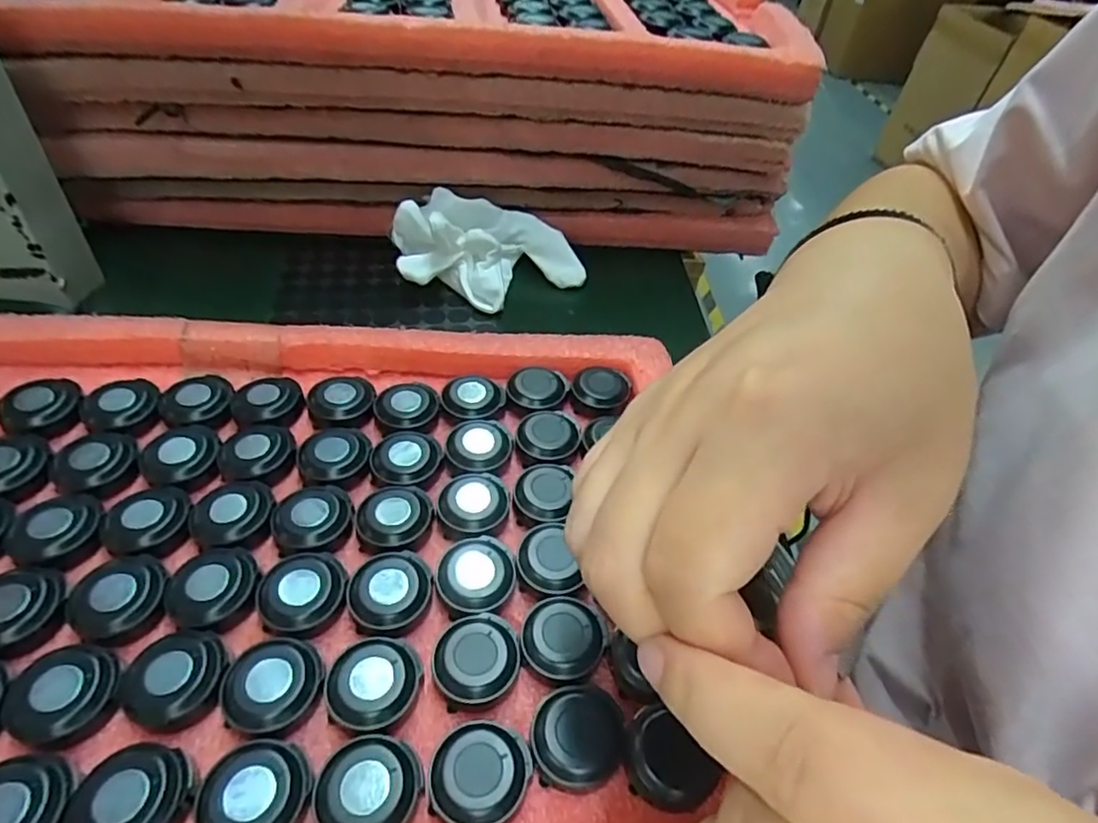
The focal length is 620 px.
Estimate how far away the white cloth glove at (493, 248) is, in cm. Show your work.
Opposite edges: (392, 219), (585, 281)
Actual size ≈ 12.9 cm
Size in pixels = √((585 − 392)² + (281 − 219)²) = 203 px
Depth = focal length × actual size ÷ size in pixels = 620 × 12.9 ÷ 203 = 39.4 cm
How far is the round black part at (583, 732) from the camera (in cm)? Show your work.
Opposite edges: (577, 684), (577, 793)
Actual size ≈ 3.5 cm
Size in pixels = 793 − 684 = 109 px
Depth = focal length × actual size ÷ size in pixels = 620 × 3.5 ÷ 109 = 19.9 cm
